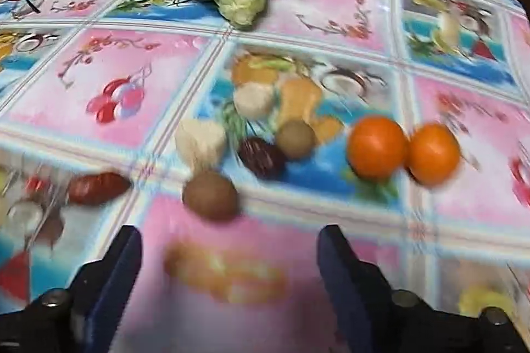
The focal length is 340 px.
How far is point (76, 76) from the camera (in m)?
0.23
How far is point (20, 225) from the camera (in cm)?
14.6
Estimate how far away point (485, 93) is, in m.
0.21
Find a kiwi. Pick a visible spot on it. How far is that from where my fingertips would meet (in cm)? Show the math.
Where the fingertips would meet: at (230, 240), depth ~ 12.9 cm
Kiwi: at (211, 196), depth ~ 13.6 cm
Forward = object depth - fingertip depth = 13.6 - 12.9 = 0.7 cm
Right of the fingertips ~ -0.8 cm
Down from the fingertips ~ -1.6 cm
Distance = sqrt(forward**2 + right**2 + down**2) = sqrt(0.7**2 + (-0.8)**2 + (-1.6)**2) = 1.9 cm
